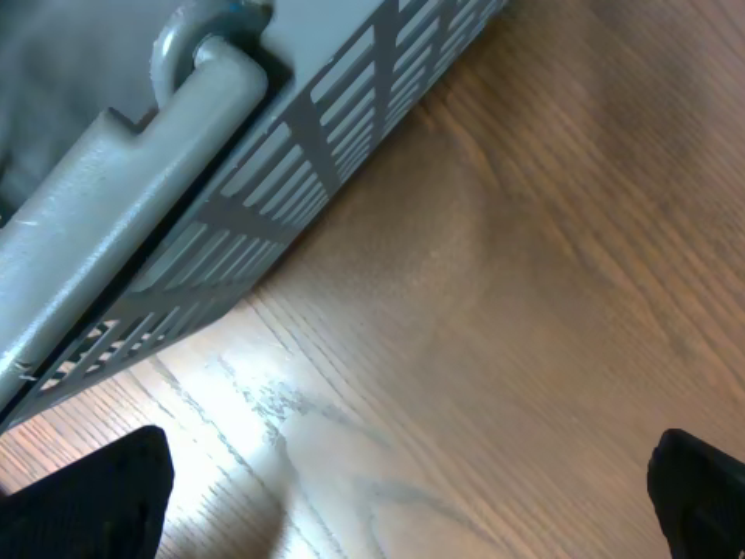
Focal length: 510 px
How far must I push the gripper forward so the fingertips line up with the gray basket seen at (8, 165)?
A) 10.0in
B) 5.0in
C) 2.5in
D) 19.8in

A) 10.0in

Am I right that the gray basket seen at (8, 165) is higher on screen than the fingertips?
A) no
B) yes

B) yes

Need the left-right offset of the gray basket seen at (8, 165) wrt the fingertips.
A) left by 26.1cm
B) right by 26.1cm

A) left by 26.1cm

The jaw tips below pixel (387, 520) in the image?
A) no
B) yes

A) no

